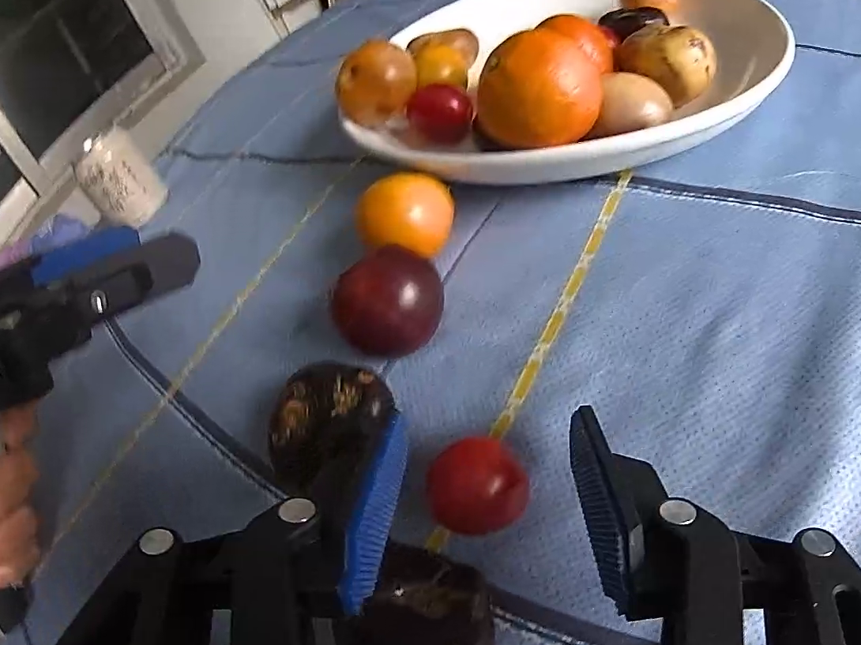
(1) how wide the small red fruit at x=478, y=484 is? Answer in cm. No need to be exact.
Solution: That'd be about 3 centimetres.
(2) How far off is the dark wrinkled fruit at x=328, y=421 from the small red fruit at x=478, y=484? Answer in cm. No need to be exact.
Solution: Looks like 5 centimetres.
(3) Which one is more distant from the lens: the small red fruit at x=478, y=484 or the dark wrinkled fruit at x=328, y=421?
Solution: Probably the dark wrinkled fruit.
